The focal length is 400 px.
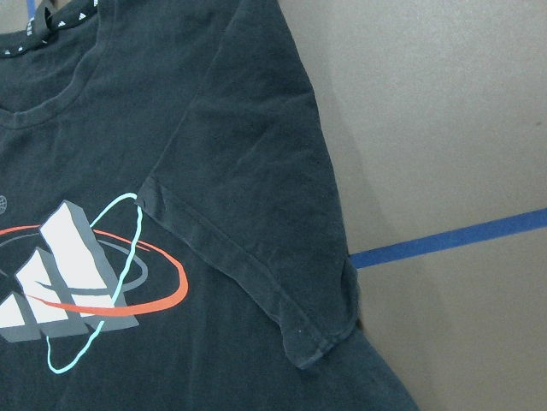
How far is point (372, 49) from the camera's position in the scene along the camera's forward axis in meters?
0.262

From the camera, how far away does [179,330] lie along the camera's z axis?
29.3cm

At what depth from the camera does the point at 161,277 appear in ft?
0.996

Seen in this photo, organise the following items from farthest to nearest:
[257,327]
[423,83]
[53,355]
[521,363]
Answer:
[53,355] → [257,327] → [423,83] → [521,363]

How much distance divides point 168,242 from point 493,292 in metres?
0.222

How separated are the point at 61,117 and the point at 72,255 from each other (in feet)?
0.402

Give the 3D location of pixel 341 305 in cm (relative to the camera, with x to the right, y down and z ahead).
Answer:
(4.0, 6.0, 23.4)

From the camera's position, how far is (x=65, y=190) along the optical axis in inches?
13.59

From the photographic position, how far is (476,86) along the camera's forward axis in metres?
0.237

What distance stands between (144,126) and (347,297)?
0.685 feet

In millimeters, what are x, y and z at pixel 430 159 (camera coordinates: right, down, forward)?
(96, -27, 243)

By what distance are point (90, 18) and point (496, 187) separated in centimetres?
35.4

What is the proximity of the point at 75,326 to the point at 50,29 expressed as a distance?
265mm

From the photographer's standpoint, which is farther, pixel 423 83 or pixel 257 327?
pixel 257 327

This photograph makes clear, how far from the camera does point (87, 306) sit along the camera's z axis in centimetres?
32.6

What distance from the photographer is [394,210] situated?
0.248 metres

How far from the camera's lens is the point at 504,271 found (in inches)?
8.82

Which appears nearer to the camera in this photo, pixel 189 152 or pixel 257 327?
pixel 257 327

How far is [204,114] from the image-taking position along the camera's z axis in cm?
29.5

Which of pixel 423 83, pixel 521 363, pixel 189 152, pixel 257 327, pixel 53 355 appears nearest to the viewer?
pixel 521 363

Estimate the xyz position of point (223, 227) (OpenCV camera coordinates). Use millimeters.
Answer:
(-36, 16, 280)

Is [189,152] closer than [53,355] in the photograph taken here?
Yes

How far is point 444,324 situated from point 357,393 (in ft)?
0.223
